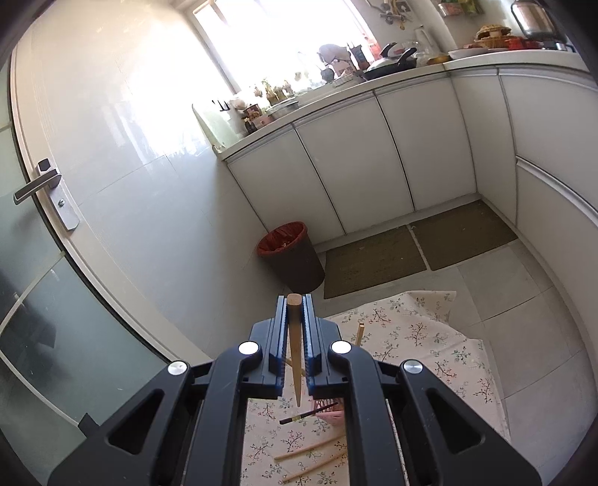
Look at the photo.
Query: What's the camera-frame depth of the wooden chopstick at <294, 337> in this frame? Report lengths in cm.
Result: 12.2 cm
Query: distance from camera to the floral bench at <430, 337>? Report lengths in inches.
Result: 16.3 in
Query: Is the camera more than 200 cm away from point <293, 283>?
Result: no
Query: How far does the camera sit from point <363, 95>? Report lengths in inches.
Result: 32.0 in
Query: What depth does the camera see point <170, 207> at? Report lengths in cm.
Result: 72.0 cm
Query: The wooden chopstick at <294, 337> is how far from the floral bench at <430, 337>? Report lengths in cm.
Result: 44.2 cm
